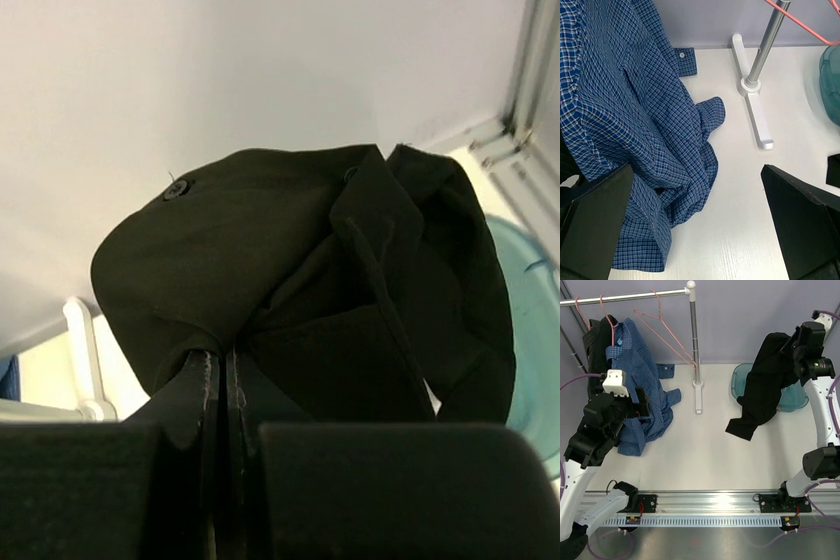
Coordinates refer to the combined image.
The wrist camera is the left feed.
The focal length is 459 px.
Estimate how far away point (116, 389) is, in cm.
62.0
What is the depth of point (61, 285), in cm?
64.4
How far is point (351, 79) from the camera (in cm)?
46.4
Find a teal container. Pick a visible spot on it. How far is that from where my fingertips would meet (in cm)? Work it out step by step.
Where the fingertips would meet: pixel (223, 344), depth ≈ 14.9 cm
Teal container: pixel (540, 350), depth ≈ 41.1 cm
Forward = object depth - fingertip depth = 41.1 - 14.9 = 26.2 cm
Right of the fingertips ≈ 28.6 cm
Down from the fingertips ≈ 4.0 cm
Distance = √(forward² + right² + down²) = √(26.2² + 28.6² + 4.0²) = 39.0 cm
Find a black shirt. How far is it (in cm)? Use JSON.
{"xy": [317, 269], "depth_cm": 15.3}
